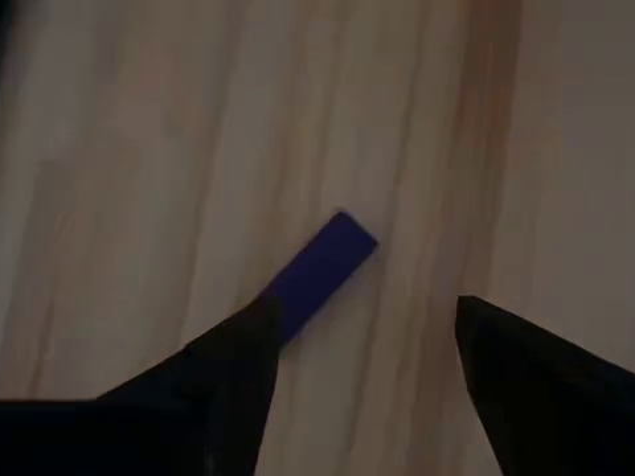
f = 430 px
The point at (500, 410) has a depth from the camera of 83 mm.
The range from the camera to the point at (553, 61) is 206 mm.
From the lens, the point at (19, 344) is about 216 mm away.
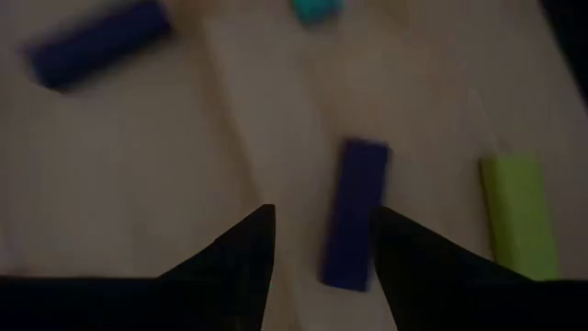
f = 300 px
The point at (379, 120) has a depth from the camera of 168 mm.
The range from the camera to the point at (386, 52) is 172 mm.
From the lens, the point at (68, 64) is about 159 mm away.
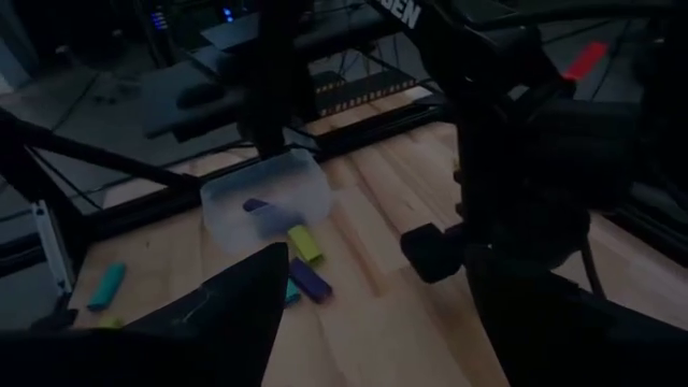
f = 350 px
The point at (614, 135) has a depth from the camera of 222 mm.
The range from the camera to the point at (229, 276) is 78 mm.
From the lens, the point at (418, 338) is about 370 mm away.
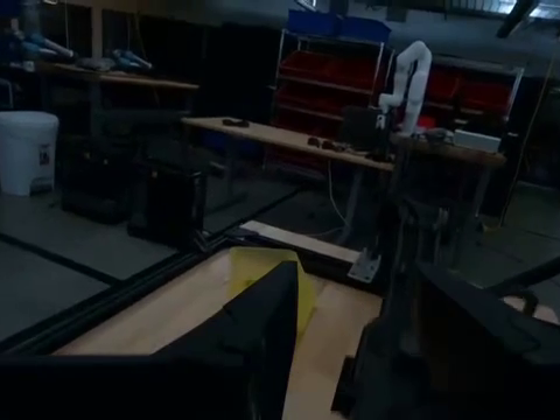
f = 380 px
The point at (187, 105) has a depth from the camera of 4069 mm.
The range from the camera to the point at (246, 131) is 3160 mm.
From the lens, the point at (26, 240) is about 2512 mm away.
